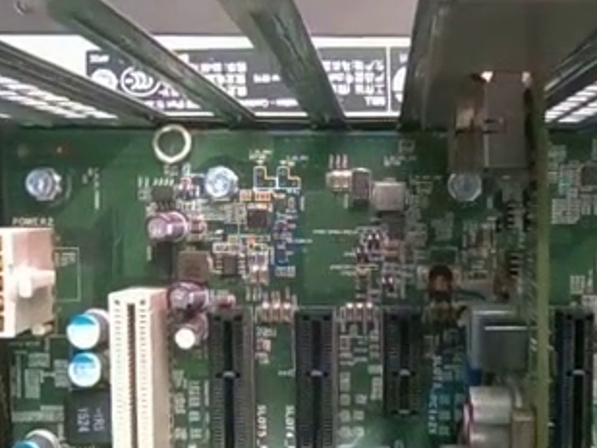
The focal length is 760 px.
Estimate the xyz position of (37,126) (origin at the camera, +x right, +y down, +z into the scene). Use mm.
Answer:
(-60, -22, 190)

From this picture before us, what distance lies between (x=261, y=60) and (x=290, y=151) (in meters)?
0.023

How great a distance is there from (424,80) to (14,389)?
0.423 ft

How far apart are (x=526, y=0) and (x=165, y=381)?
0.441 ft

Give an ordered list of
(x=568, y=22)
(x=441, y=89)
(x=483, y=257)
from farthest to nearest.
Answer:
(x=483, y=257)
(x=441, y=89)
(x=568, y=22)

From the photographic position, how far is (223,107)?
0.551 ft

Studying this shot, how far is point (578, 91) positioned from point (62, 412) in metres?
0.141

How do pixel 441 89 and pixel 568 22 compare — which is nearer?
pixel 568 22

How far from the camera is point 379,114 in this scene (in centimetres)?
17.3

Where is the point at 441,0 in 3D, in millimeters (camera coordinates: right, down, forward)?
(15, -23, 79)

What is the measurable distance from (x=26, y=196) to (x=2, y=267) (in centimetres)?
2.8

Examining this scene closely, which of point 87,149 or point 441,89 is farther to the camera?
point 87,149

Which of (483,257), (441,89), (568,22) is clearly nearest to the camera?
(568,22)

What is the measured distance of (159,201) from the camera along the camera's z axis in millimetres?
190

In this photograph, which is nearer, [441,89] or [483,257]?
[441,89]

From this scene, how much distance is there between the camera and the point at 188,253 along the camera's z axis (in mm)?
188

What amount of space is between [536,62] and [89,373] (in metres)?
0.127

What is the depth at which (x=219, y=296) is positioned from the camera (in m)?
0.188

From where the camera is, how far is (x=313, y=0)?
0.614 feet

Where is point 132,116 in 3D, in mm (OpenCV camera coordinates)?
(-36, -23, 177)

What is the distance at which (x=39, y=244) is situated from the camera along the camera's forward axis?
0.184 meters

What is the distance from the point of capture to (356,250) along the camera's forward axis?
185mm

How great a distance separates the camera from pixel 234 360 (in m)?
0.185
